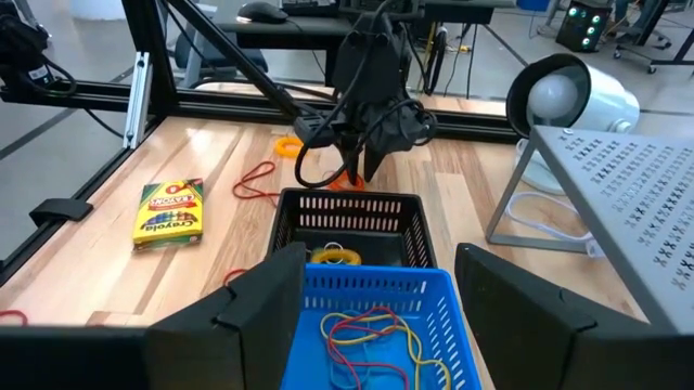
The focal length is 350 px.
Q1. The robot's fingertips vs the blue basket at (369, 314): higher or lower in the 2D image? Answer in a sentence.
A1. In the 2D image, the robot's fingertips appear higher than the blue basket at (369, 314).

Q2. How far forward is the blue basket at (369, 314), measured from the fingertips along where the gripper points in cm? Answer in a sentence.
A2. In the gripper's forward direction, the gap from the tips to the blue basket at (369, 314) measures 17 centimetres.

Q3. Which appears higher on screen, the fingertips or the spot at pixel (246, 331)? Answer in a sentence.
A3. The fingertips are higher in the picture.

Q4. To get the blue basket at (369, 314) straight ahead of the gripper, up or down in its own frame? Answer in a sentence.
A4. In the gripper's frame, pointing straight at the blue basket at (369, 314) requires the gripper to move down.

